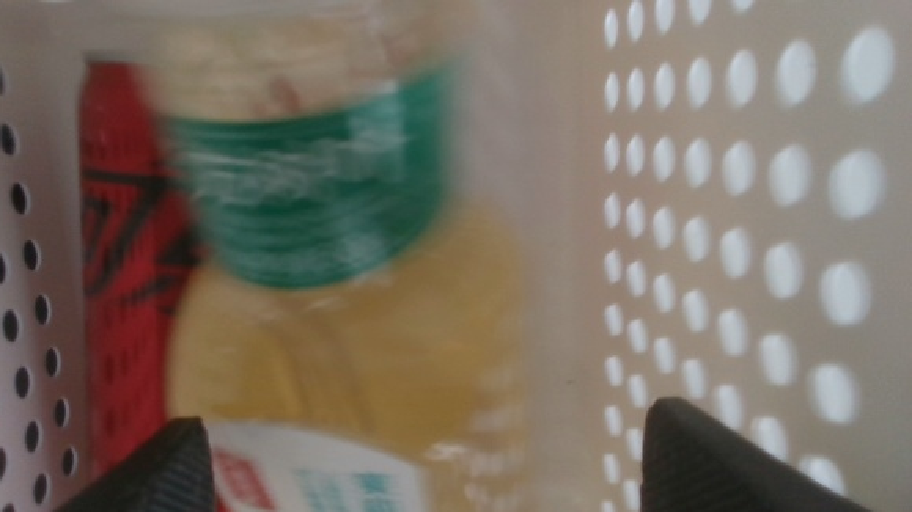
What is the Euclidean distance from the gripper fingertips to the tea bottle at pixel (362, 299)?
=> 76 mm
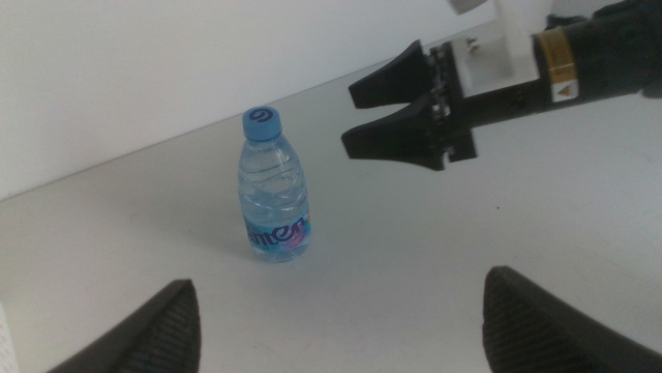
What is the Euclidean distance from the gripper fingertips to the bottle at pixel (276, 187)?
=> 299 mm
